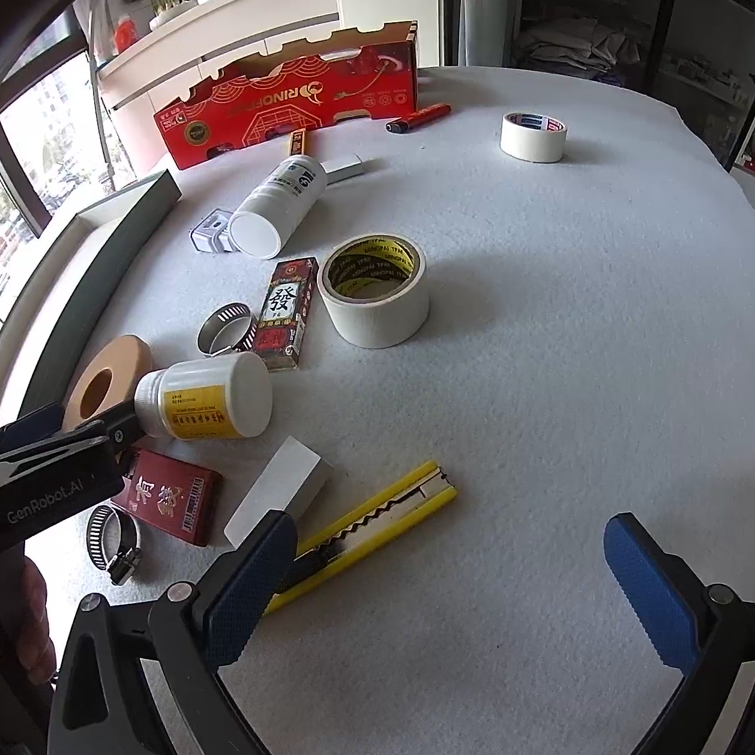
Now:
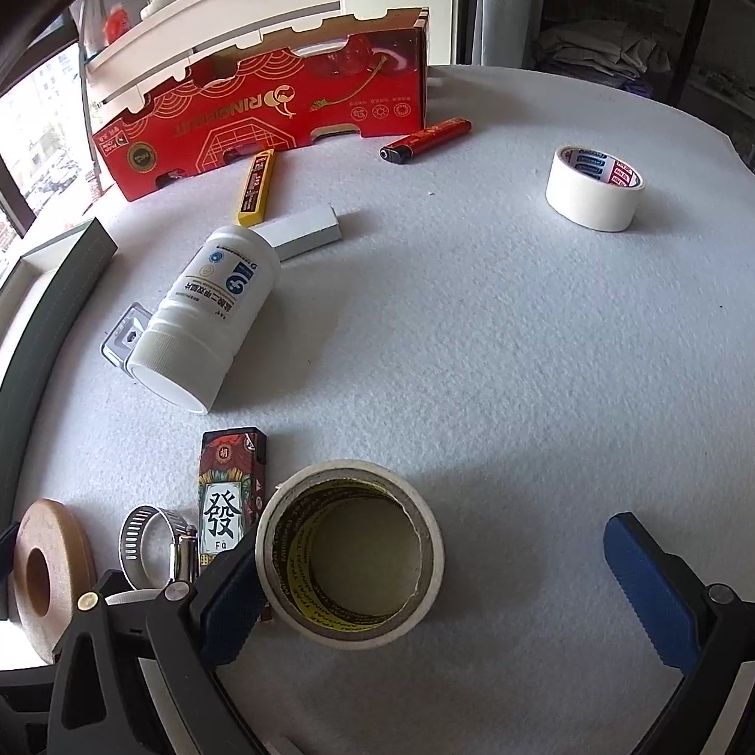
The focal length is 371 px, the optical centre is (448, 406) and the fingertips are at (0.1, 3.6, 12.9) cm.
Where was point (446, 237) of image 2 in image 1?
[432, 167]
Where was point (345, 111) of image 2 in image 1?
[359, 100]
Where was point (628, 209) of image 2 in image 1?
[557, 148]
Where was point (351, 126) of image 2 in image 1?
[363, 111]
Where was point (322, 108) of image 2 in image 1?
[343, 98]
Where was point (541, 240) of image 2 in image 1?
[494, 166]
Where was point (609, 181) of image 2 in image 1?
[546, 133]
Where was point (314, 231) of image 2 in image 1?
[346, 167]
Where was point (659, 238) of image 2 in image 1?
[583, 166]
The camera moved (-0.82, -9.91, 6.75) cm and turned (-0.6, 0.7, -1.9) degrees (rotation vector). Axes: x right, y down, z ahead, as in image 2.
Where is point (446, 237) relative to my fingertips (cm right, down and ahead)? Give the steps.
Match in image 1: (432, 167)
Lens distortion: too large to triangulate
Depth by eye ≈ 16.5 cm
Right of the camera ≈ -0.1 cm
Down from the camera ≈ -8.1 cm
Offset = (right, down, depth) - fingertips = (-0.1, -8.1, 16.5) - (0.1, 3.6, 12.9) = (-0.2, -11.7, 3.6) cm
Is that point where the fingertips would close? no
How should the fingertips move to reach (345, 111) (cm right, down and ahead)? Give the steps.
Match in image 1: (359, 100)
Lens distortion: too large to triangulate
Depth by eye ≈ 19.2 cm
Right of the camera ≈ -7.3 cm
Down from the camera ≈ -20.9 cm
Offset = (right, down, depth) - fingertips = (-7.3, -20.9, 19.2) - (0.1, 3.6, 12.9) = (-7.4, -24.5, 6.3) cm
Is that point where the fingertips would close? no
